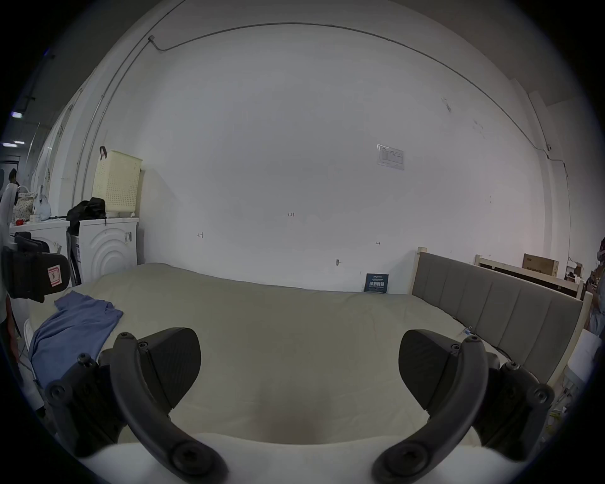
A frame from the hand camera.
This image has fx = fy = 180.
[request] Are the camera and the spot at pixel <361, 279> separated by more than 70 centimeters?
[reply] Yes
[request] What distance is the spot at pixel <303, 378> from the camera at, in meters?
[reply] 0.383 meters
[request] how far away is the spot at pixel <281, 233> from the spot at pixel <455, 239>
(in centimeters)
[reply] 142.4 centimeters
